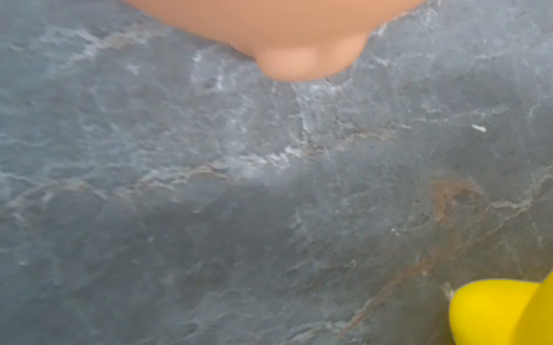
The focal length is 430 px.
larger camera distance point <433, 0> or point <89, 161>	Point <433, 0>
camera depth of point <456, 298>	11.9 centimetres
point <246, 322> depth (from camera)	11.6 centimetres
